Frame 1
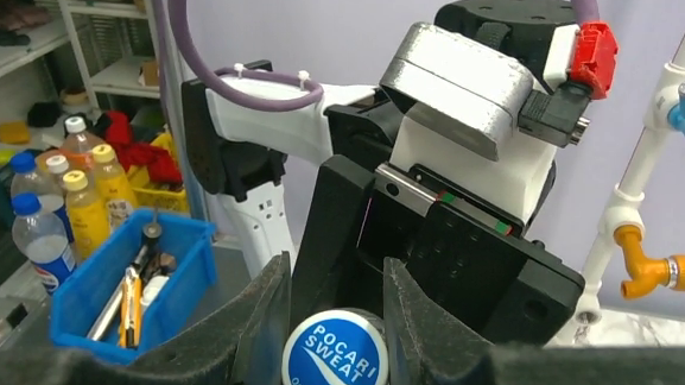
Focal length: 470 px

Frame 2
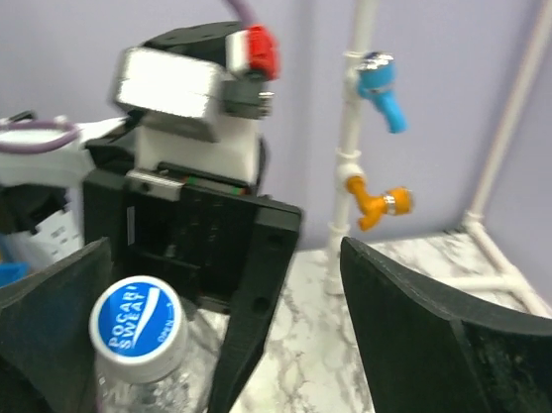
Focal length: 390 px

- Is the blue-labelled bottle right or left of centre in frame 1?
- left
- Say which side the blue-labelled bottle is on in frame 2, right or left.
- left
